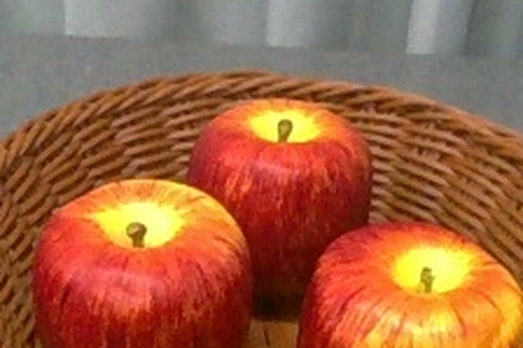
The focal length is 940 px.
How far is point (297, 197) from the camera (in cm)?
31.8
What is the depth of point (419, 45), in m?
0.655
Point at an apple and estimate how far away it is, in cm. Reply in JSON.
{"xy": [138, 262], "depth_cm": 27.4}
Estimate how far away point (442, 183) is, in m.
0.385
